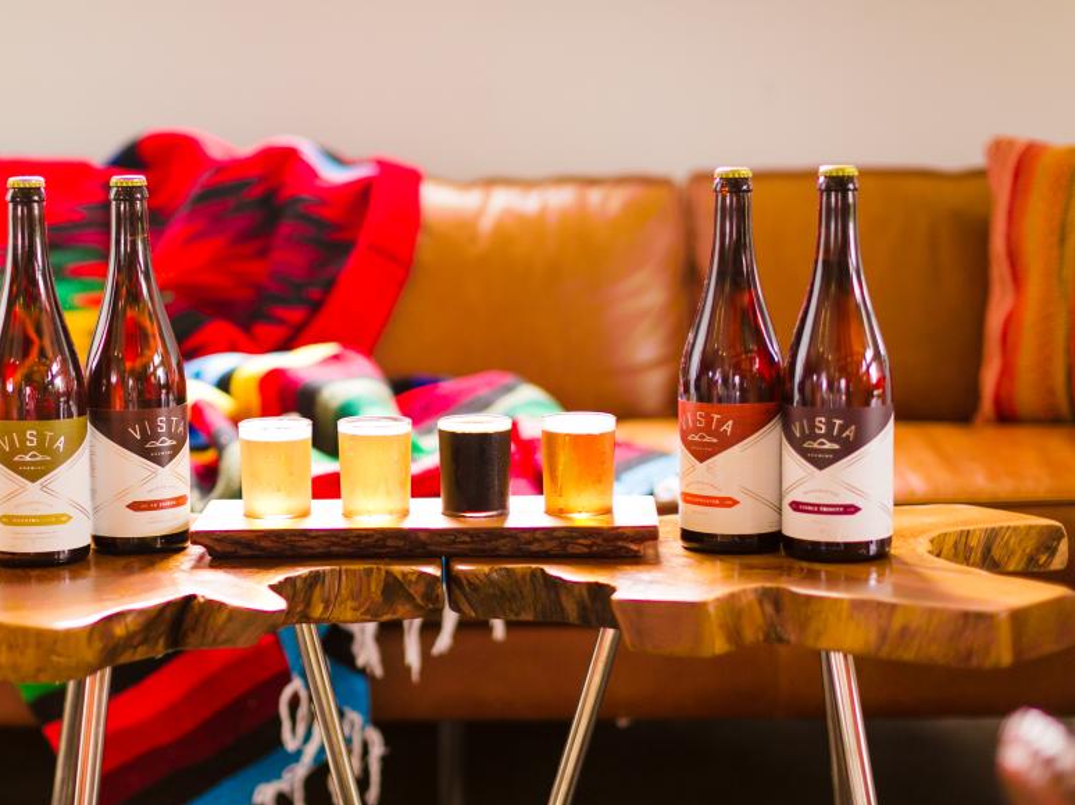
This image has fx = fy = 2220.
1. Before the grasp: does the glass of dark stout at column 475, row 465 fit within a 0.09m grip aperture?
Yep.
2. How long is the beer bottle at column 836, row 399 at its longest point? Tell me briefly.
Around 0.30m long.
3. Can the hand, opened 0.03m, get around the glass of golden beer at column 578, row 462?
Nope.
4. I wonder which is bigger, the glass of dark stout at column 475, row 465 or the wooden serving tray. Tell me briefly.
The wooden serving tray wins.
